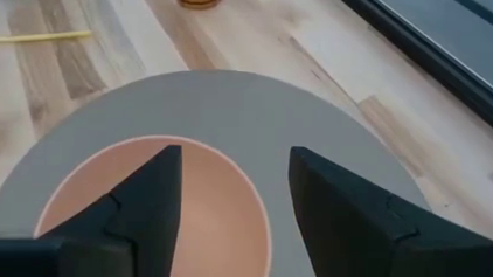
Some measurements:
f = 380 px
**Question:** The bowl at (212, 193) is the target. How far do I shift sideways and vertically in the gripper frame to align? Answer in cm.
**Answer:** To center the bowl at (212, 193) on the tool axis, the gripper moves 0.3 cm to the left and 12.2 cm down.

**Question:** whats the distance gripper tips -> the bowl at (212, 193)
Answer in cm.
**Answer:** The gap from the gripper tips to the bowl at (212, 193) is around 20.1 cm.

